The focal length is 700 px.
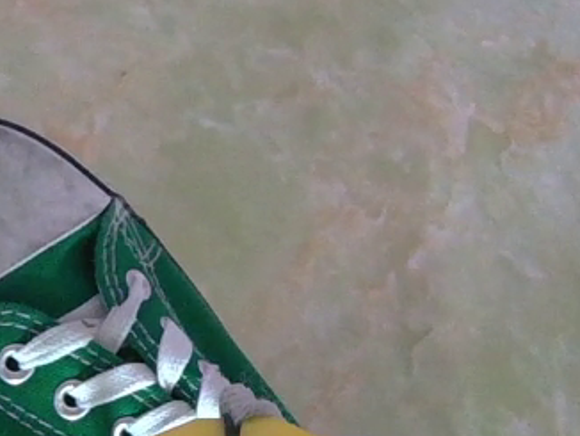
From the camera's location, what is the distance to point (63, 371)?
6.84 inches

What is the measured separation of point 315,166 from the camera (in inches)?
12.41

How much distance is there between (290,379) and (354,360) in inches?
1.26

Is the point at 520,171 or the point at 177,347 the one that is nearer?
the point at 177,347

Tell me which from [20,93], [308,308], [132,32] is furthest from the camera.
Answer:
[132,32]

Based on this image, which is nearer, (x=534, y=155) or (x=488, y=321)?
(x=488, y=321)

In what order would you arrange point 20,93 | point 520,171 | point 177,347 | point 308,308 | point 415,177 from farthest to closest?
point 520,171, point 415,177, point 308,308, point 20,93, point 177,347

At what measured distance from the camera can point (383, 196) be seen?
32.9 cm

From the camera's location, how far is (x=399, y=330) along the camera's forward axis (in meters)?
0.292

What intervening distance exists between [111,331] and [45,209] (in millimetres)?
40

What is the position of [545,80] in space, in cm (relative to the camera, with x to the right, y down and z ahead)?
(16.7, -9.1, 47.5)

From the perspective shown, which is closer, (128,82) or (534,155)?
(128,82)

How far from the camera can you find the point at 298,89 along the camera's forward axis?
337 mm

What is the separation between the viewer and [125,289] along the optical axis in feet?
0.618

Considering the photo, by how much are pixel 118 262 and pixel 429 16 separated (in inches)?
12.39

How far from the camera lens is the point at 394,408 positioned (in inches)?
10.62

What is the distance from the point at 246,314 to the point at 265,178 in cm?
6.5

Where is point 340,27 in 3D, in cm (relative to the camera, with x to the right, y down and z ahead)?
(2.7, -10.4, 38.3)

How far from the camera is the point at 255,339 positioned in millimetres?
253

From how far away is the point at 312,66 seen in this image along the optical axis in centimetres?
35.2

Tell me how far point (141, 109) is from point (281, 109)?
7.2cm

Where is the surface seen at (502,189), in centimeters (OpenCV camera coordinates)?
(11.2, -1.5, 38.2)

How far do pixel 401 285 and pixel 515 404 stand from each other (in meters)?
0.068
